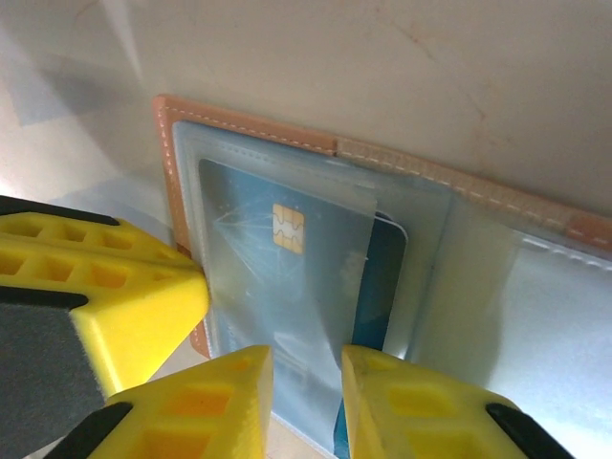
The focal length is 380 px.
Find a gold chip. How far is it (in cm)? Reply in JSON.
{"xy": [287, 226], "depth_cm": 9.6}
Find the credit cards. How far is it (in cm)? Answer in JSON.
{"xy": [386, 273], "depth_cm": 8.3}
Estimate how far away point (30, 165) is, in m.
0.210
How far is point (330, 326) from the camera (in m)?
0.101
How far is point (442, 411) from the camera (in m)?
0.068
